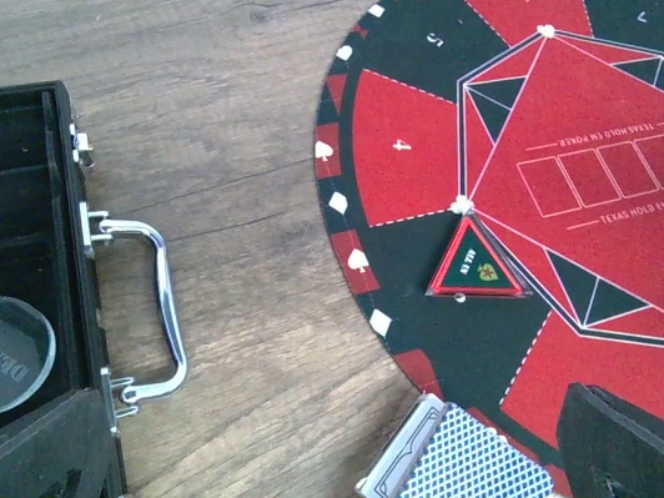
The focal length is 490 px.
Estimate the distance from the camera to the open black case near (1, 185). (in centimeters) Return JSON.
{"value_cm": 27.9}
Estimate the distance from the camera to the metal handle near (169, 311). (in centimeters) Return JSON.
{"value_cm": 27.5}
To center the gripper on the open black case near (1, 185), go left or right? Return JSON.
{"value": "left"}
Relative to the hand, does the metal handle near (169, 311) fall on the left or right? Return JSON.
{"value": "left"}
